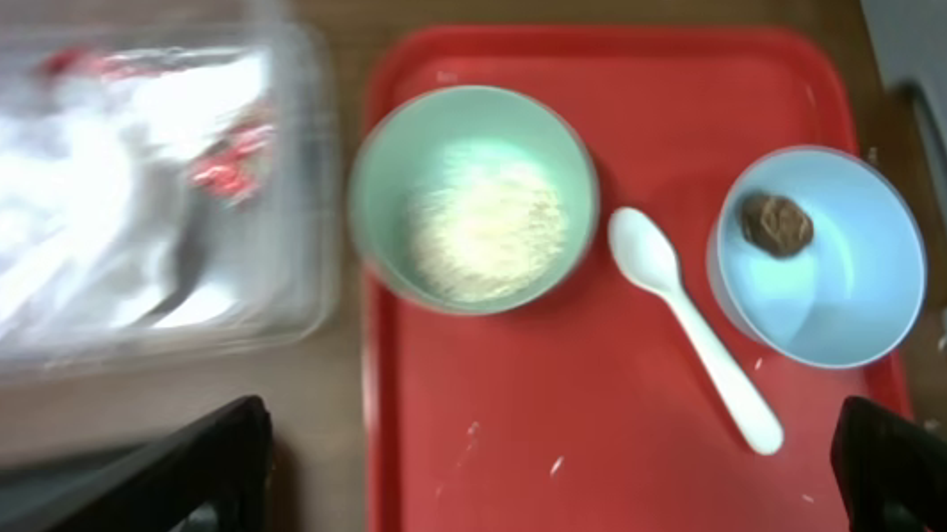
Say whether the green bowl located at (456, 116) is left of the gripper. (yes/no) yes
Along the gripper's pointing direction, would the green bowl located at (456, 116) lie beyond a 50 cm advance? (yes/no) no
